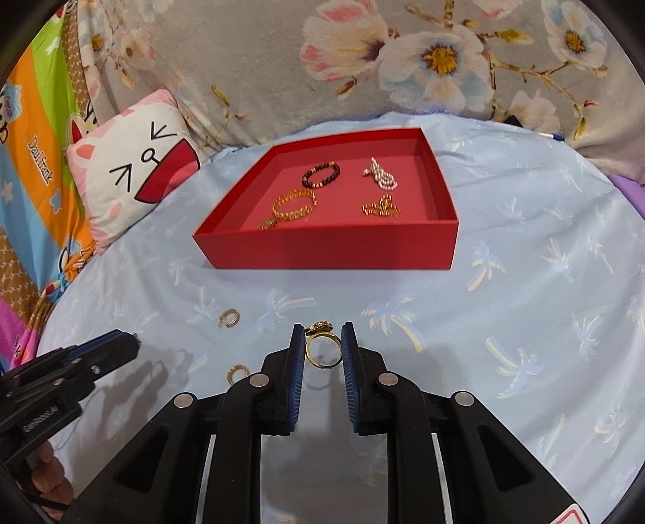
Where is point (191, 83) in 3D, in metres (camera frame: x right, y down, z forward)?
(-0.326, -0.460, 0.416)

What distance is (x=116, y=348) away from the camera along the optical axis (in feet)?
0.36

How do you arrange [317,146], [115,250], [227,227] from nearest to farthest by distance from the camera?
[227,227]
[317,146]
[115,250]

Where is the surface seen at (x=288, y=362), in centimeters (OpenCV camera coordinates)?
(-1.3, 3.3, 8.6)

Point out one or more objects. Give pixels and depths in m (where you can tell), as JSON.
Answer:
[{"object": "red tray", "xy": [331, 252], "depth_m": 0.203}, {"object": "flowered grey blanket", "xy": [403, 60]}]

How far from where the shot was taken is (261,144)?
554mm

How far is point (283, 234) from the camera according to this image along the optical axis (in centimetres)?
19.9

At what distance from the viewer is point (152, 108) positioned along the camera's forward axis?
42.6 centimetres

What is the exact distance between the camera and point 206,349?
0.615 feet

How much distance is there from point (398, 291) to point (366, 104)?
1.403ft

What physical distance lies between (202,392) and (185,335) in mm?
65

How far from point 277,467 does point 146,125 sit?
0.69m

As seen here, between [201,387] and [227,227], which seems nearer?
[201,387]

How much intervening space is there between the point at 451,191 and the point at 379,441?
0.878 feet

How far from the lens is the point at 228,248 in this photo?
227 millimetres

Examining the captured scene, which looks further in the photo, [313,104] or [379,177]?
[313,104]

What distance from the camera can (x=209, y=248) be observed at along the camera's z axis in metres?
0.23

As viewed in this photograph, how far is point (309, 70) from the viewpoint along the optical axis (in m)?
0.38
